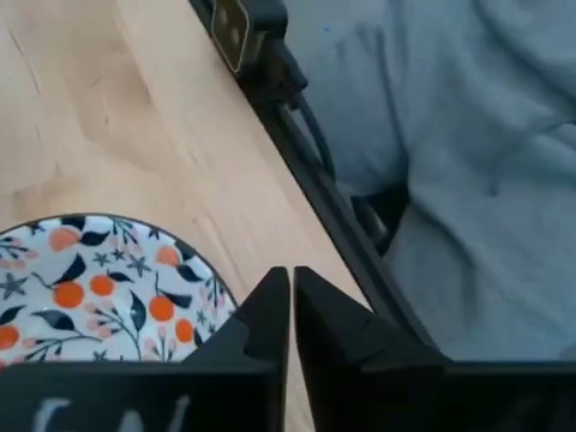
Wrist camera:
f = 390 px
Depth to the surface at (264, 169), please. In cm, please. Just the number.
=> 23.2
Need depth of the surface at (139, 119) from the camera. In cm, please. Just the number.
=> 23.1
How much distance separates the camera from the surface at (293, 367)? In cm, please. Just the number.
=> 18.6
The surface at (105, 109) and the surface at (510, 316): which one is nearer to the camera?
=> surface at (105, 109)
